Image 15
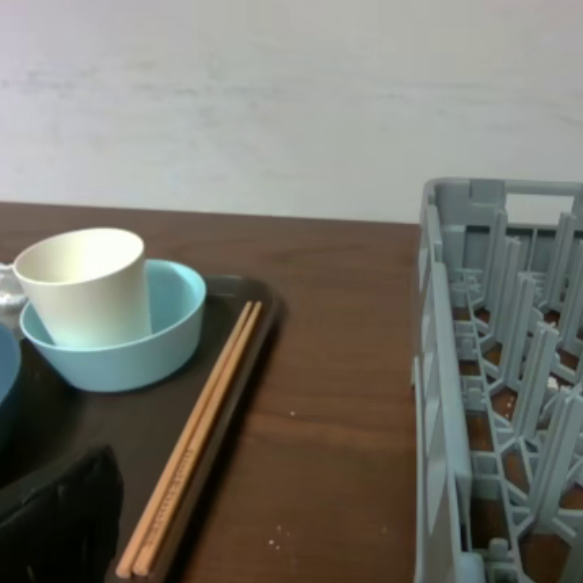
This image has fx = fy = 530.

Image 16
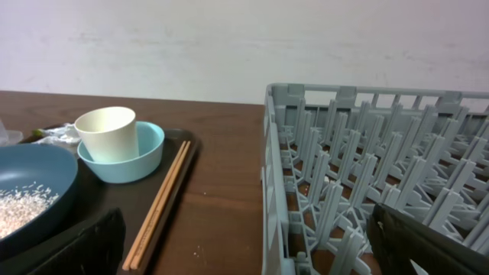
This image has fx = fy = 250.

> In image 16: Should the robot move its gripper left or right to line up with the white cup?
Left
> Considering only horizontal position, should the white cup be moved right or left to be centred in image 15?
Right
